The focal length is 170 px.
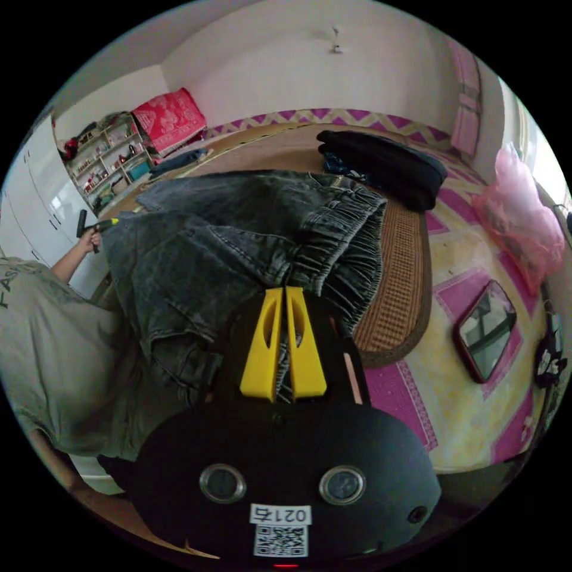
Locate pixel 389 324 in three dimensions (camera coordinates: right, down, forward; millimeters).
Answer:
(135, 44, 204)

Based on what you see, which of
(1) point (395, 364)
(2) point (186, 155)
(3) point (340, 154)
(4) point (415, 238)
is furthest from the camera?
(2) point (186, 155)

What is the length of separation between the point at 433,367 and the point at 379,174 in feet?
1.368

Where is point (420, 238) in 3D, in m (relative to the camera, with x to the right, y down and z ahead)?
(0.264, -0.108, 0.270)

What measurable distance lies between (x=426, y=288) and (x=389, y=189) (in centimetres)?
25.8

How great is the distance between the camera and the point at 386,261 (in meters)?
0.249

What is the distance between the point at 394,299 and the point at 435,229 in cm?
25.6

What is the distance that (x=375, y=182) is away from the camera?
0.333 meters

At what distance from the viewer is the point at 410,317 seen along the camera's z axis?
0.202 meters

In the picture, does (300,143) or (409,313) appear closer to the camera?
(409,313)

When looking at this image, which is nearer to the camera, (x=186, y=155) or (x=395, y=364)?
(x=395, y=364)

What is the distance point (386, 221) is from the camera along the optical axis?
0.296 metres

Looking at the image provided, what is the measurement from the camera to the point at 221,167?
0.644m

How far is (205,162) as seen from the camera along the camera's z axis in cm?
76.5

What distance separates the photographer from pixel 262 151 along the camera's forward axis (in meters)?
0.702

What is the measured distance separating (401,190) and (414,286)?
24.8 centimetres

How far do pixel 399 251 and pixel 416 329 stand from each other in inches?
5.64

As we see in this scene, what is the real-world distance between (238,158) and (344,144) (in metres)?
0.602

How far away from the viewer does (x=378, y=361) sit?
0.615ft

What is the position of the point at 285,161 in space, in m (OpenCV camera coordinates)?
(-0.018, -0.517, 0.561)

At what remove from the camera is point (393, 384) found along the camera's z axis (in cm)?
18.2

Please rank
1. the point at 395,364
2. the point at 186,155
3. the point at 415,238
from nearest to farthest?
the point at 395,364, the point at 415,238, the point at 186,155

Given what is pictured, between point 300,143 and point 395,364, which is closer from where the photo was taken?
point 395,364
